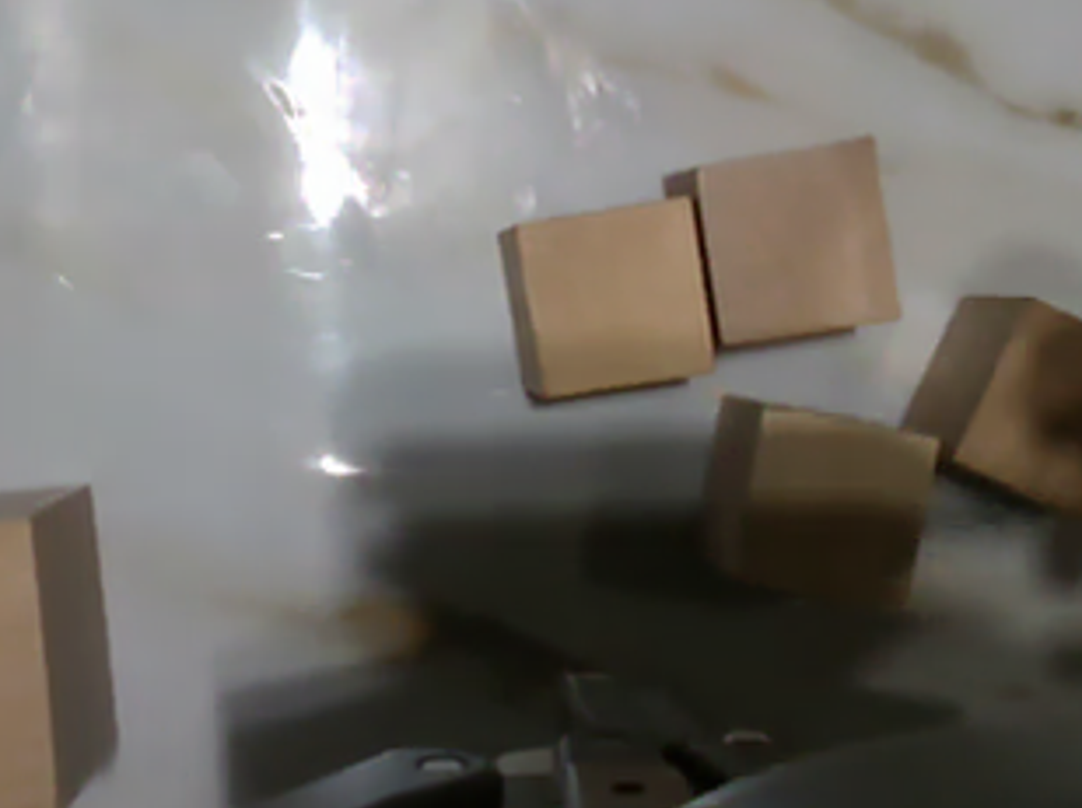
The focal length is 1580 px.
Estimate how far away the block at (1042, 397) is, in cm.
25.5
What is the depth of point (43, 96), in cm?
29.1
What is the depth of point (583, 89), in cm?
29.1
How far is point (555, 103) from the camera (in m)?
0.291
